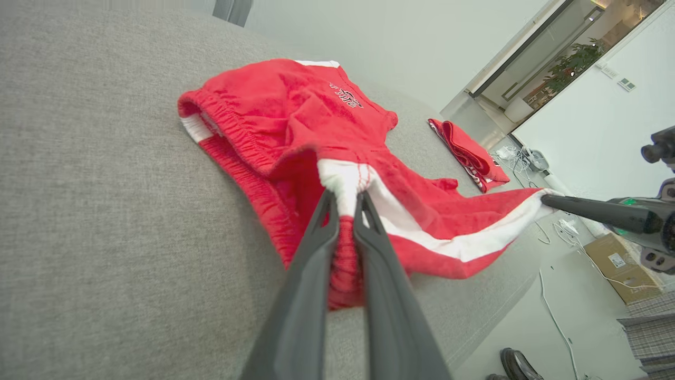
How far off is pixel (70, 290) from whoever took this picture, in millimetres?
106

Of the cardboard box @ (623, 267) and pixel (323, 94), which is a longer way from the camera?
cardboard box @ (623, 267)

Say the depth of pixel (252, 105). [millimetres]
211

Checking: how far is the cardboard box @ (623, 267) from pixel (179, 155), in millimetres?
2961

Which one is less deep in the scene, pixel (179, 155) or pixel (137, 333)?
pixel (137, 333)

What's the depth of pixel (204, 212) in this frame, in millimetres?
158

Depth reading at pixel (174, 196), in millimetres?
153

